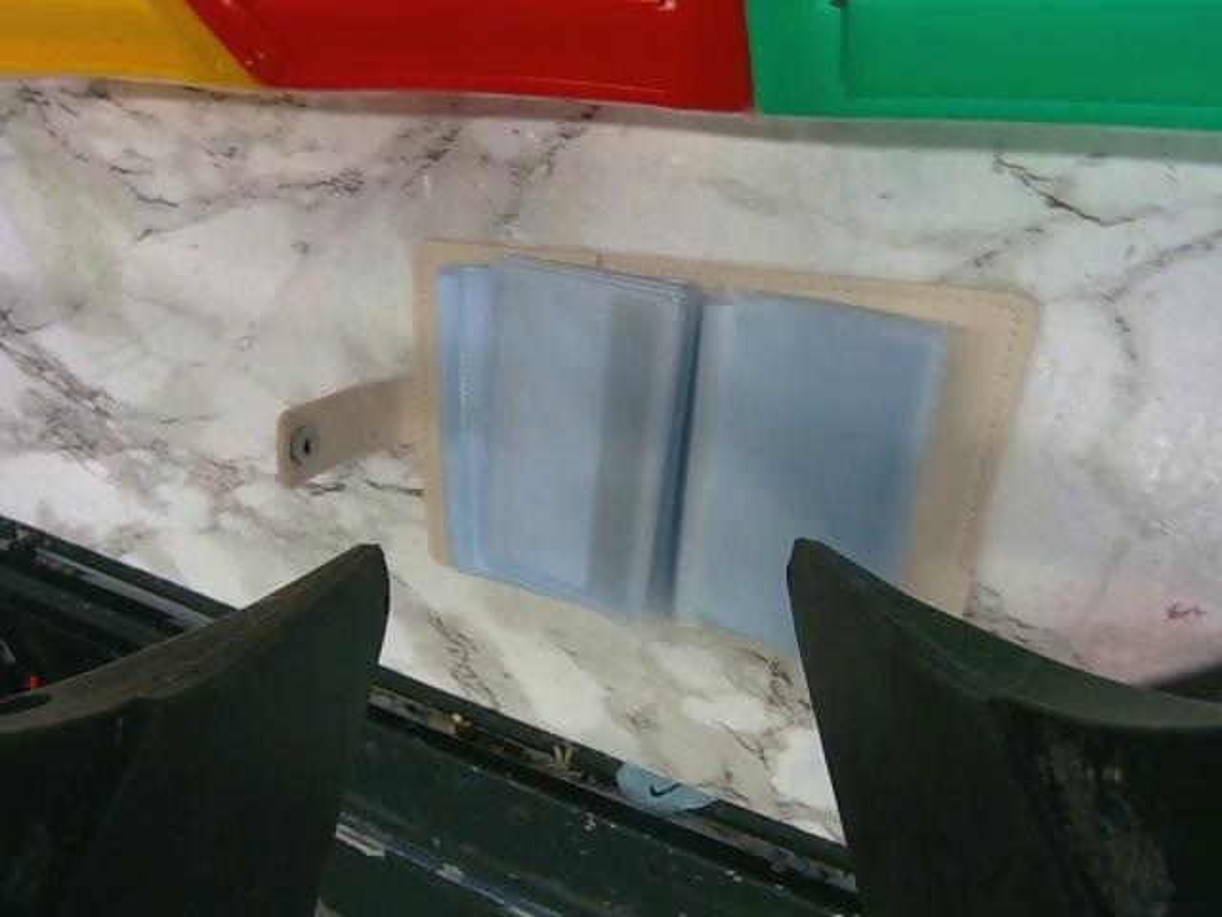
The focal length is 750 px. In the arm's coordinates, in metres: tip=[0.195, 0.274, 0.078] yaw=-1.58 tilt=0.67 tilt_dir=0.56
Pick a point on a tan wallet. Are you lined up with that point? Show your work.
Tan wallet: pixel (354, 421)
Where the gripper would land, going straight down: (673, 475)
Error right in the picture ≈ -0.096 m
Error up in the picture ≈ 0.008 m
Picture right, in the arm's axes = (cos(yaw), sin(yaw)) = (cos(-1.58), sin(-1.58)) = (-0.009, -1.000)
Picture up, in the arm's axes = (-sin(yaw), cos(yaw)) = (1.000, -0.009)
Move = error right × picture right + error up × picture up = -0.096 × (-0.009, -1.000) + 0.008 × (1.000, -0.009) = (0.009, 0.096) m
Target = tip + move = (0.195, 0.274) + (0.009, 0.096) = (0.204, 0.370) m
Length of the move = √(0.009² + 0.096²) = 0.096 m
Lined up (within 0.02 m)? 0.096 ≥ 0.02, so no
